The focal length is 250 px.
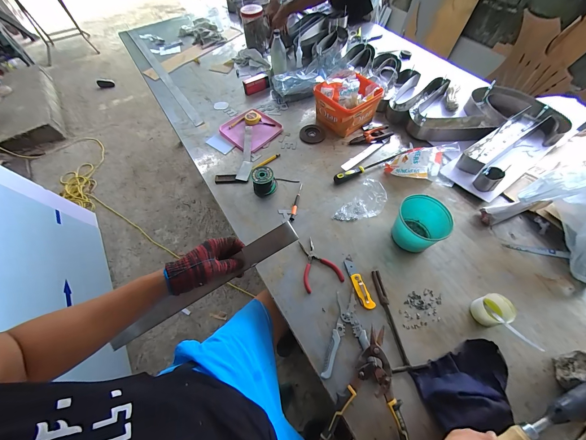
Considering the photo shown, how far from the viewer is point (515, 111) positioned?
3.063ft

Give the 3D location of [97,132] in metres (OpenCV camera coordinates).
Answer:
(-1.618, -0.724, 2.052)

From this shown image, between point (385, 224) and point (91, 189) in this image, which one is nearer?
point (385, 224)

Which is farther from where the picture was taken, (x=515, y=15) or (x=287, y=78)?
(x=515, y=15)

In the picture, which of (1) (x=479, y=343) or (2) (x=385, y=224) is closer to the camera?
(1) (x=479, y=343)

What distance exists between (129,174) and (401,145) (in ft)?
6.19

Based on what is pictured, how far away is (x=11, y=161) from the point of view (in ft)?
5.89

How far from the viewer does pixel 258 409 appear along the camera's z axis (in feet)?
1.60

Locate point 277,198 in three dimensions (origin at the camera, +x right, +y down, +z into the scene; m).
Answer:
(-0.049, -0.067, 0.789)

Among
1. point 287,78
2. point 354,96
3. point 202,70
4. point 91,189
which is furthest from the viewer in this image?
point 91,189

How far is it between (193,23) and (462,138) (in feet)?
4.52

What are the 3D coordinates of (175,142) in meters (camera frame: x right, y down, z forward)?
(-0.930, -0.612, 1.968)

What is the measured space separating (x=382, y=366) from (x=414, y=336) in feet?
0.39

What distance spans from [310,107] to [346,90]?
0.17 m

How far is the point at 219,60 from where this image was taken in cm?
120.0

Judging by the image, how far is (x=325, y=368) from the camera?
0.54 meters

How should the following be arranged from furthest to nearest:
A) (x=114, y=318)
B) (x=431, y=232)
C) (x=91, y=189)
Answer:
(x=91, y=189), (x=431, y=232), (x=114, y=318)

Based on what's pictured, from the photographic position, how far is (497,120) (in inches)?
36.58

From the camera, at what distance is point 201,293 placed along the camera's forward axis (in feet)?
1.62

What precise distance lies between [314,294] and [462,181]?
605 millimetres

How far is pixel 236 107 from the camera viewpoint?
3.397 ft

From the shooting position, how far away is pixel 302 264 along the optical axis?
0.67 meters

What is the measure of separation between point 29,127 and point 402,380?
285.9 cm
